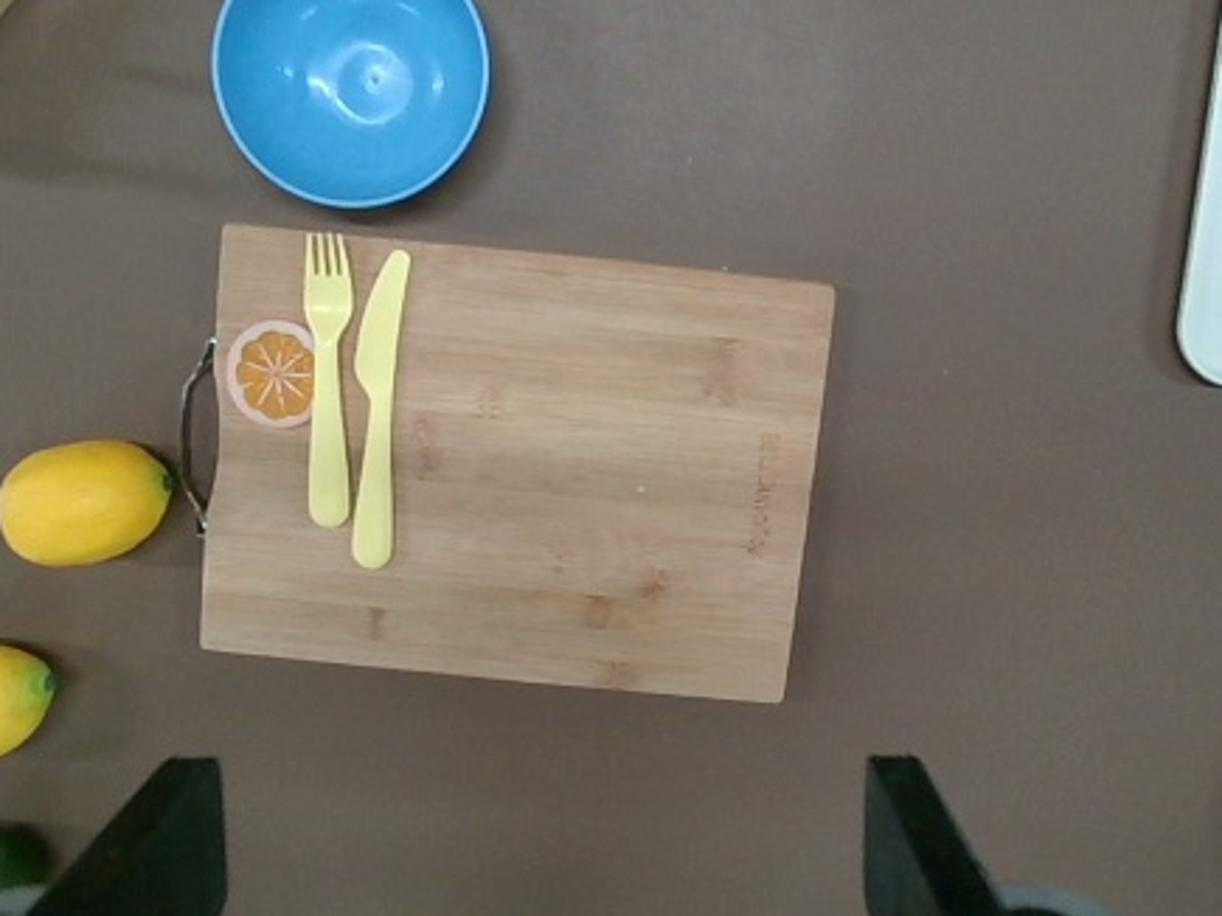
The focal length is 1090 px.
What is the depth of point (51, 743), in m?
0.623
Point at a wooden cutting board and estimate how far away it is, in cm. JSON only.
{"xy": [602, 420], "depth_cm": 59.4}
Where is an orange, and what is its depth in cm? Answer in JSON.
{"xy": [273, 355], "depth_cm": 58.3}
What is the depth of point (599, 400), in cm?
59.2
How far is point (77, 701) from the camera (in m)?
0.621
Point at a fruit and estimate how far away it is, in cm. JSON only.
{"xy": [85, 498], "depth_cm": 55.8}
